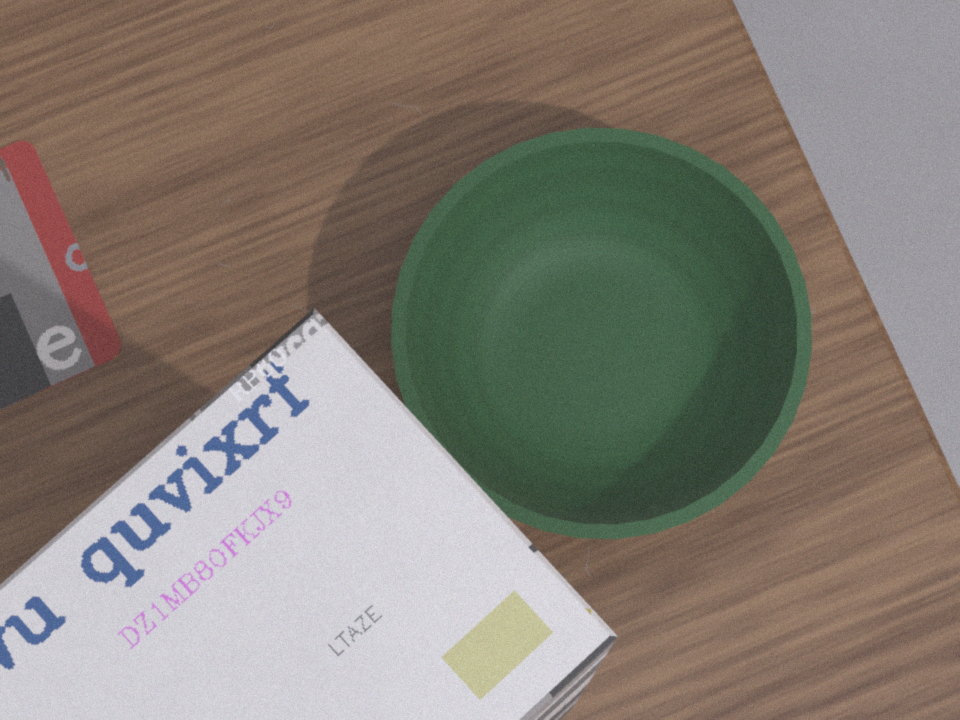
Checking: how far is the bowl at (603, 332) from my camera right now?
(1) 1500 millimeters
(2) 881 millimeters
(3) 518 millimeters
(4) 304 millimeters

3

Checking: how far is pixel (669, 123) from my camera right now?
(1) 4383 millimeters
(2) 2169 millimeters
(3) 531 millimeters
(4) 1074 millimeters

3

Checking: how far is pixel (645, 311) from my camera right now?
(1) 347 millimeters
(2) 519 millimeters

2

Checking: how far is pixel (440, 432) from my camera right now?
(1) 492 millimeters
(2) 814 millimeters

1

